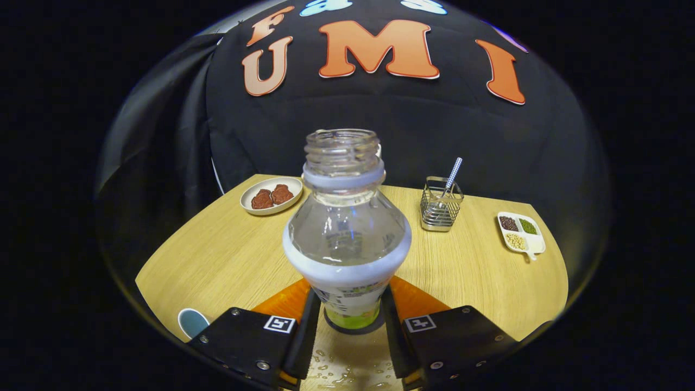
Give me the depth of the point at (485, 132).
[A] 0.344 m
[B] 0.655 m
[C] 0.181 m
A

If you measured from the camera, how much farther would the point at (412, 153) be than the point at (352, 190)?
[A] 0.596 m
[B] 0.401 m
B

please estimate depth for the point at (463, 264)
[A] 0.137 m
[B] 0.074 m
[C] 0.254 m
C

How far off is the point at (273, 158) from whoever took this picture?
[A] 0.684 m
[B] 1.387 m
[C] 0.480 m
[D] 0.974 m
A

In terms of depth, which comes first from the camera: the point at (393, 170) or the point at (374, 178)?
[A] the point at (393, 170)
[B] the point at (374, 178)
B

Could you tell me how far apart the point at (273, 158) and the point at (374, 178) really are?
[A] 0.735 m
[B] 0.420 m
A

